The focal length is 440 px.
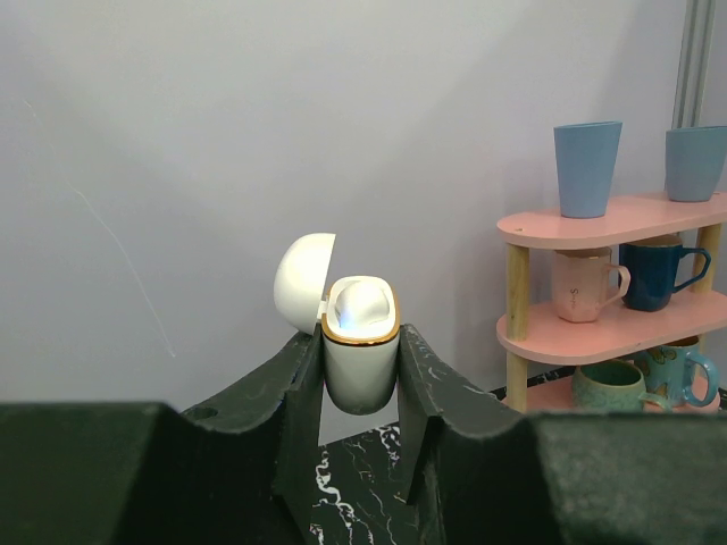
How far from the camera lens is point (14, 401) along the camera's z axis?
57.7cm

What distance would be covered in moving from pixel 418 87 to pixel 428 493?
0.668 m

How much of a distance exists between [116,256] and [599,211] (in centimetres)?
66.9

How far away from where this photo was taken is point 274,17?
0.561 metres

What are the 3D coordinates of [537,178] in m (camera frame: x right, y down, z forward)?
(0.303, -0.172, 0.774)

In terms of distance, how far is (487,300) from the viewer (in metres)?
0.808

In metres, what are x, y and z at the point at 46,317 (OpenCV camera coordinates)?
(-0.411, 0.052, 0.563)

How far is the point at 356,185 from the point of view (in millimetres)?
661

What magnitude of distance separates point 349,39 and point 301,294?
1.914 feet

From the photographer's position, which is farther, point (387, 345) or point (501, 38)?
point (501, 38)

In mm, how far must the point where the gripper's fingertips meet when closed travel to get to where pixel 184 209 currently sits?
510

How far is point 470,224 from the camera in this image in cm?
75.1

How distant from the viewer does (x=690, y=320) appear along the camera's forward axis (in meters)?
0.661

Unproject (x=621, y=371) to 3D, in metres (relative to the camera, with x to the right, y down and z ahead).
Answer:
(0.413, 0.153, 0.706)

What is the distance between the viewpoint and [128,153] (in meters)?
0.546

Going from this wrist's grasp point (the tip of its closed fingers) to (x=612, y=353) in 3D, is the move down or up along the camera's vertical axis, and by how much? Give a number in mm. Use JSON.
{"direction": "down", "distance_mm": 87}

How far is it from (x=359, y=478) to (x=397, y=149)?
0.511 m

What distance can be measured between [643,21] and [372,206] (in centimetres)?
58.5

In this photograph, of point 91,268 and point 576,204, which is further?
point 576,204

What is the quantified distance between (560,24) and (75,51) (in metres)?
0.694

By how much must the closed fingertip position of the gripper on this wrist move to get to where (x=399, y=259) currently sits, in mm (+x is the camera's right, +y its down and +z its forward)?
(57, -47, 571)

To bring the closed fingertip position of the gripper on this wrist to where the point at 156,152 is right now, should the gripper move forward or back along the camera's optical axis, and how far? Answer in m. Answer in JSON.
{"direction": "forward", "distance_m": 0.407}

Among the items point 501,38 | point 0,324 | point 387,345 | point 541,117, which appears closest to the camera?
point 387,345

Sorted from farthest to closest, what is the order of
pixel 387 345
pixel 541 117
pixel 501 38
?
pixel 541 117 → pixel 501 38 → pixel 387 345

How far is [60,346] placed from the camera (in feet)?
1.901

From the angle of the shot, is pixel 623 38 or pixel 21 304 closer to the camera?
pixel 21 304

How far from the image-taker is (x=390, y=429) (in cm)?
79.1
